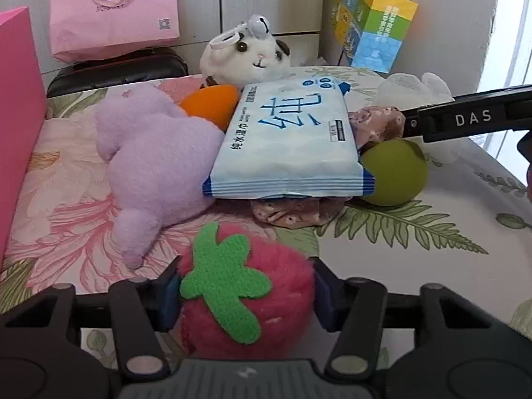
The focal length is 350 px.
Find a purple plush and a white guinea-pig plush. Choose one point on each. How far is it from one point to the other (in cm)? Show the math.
Purple plush: at (157, 165), depth ≈ 17.9 cm
White guinea-pig plush: at (250, 53), depth ≈ 26.6 cm
Difference across the image ≈ 10.7 cm
Depth difference = 26.6 - 17.9 = 8.7 cm
Straight-line distance = sqrt(difference across the image^2 + depth difference^2) = sqrt(10.7^2 + 8.7^2) = 13.8 cm
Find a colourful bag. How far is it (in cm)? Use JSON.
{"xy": [374, 20], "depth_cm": 64.0}
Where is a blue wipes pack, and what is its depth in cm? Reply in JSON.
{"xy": [290, 144], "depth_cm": 18.0}
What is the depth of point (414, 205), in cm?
20.6
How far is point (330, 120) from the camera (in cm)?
18.9
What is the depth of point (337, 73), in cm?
39.0
